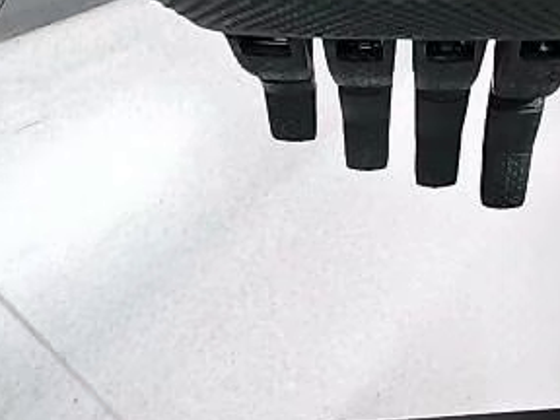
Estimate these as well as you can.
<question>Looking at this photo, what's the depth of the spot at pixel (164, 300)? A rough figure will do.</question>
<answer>Approx. 552 mm.</answer>
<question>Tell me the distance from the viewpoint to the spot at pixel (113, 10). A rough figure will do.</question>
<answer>Approx. 617 mm.</answer>
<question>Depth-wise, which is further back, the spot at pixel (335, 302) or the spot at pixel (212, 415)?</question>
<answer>The spot at pixel (335, 302).</answer>
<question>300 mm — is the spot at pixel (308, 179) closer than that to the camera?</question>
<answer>Nope.</answer>
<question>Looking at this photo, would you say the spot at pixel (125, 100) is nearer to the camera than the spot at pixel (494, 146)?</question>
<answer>Nope.</answer>
